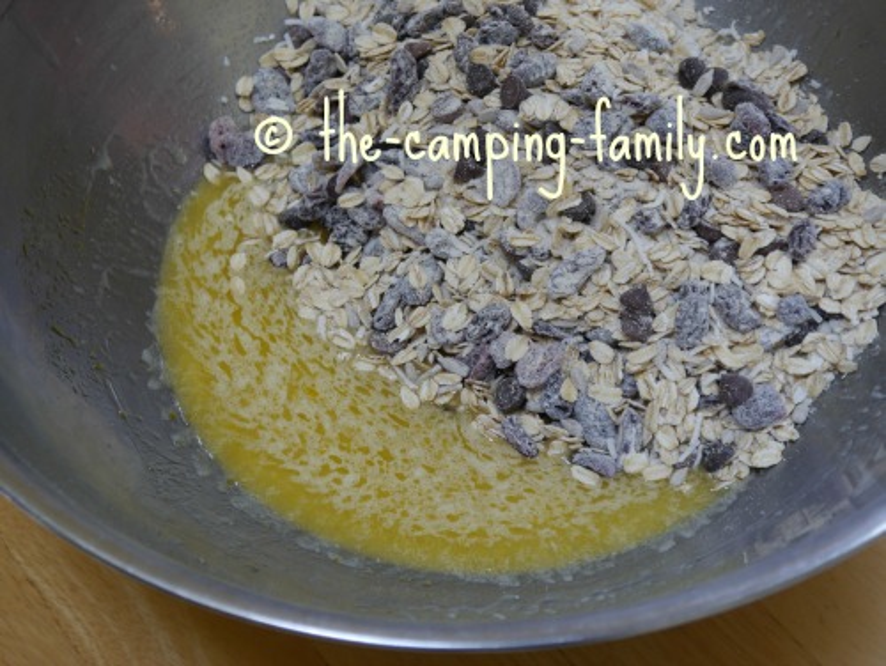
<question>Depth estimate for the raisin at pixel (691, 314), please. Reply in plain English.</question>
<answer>Around 16 inches.</answer>
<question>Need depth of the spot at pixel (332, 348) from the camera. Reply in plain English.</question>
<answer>The spot at pixel (332, 348) sits about 17 inches away.</answer>
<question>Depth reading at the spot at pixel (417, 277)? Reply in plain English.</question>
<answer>That's 16 inches.</answer>
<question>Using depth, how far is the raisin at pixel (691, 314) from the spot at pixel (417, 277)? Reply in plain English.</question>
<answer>About 3 inches.</answer>
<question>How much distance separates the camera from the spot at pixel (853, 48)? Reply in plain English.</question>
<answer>Close to 17 inches.</answer>
